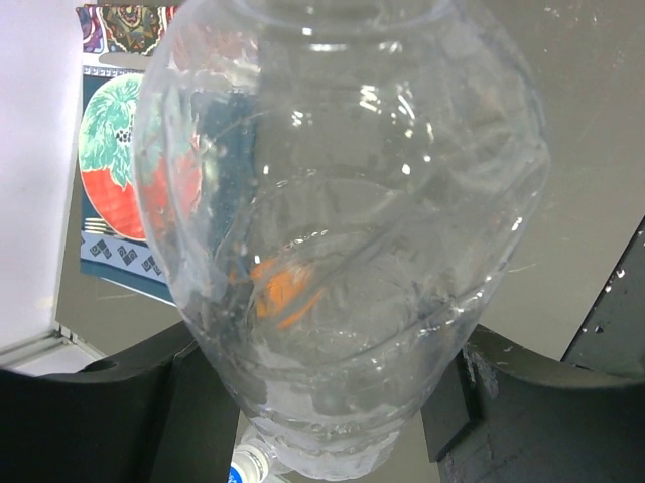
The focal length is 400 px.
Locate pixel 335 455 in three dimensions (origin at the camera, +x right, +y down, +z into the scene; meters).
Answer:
(0.002, 0.058, 0.107)

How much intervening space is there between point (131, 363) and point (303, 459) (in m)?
0.059

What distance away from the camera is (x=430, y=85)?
0.376 metres

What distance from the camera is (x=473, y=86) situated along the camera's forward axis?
1.237 ft

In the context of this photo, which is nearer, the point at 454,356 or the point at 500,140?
the point at 454,356

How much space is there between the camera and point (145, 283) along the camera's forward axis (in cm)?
58.5

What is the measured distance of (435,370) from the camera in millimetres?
103

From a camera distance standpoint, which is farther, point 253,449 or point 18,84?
point 18,84

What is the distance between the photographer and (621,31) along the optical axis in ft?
1.068

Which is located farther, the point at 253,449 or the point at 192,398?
the point at 253,449

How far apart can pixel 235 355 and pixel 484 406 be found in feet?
0.196

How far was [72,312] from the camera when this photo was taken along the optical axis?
67.5 centimetres

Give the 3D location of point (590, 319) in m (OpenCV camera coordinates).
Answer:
(0.246, 0.073, 0.366)

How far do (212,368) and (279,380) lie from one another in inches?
0.67

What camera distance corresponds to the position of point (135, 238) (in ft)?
1.782

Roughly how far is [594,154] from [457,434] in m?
0.351

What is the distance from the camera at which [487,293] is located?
0.401 metres
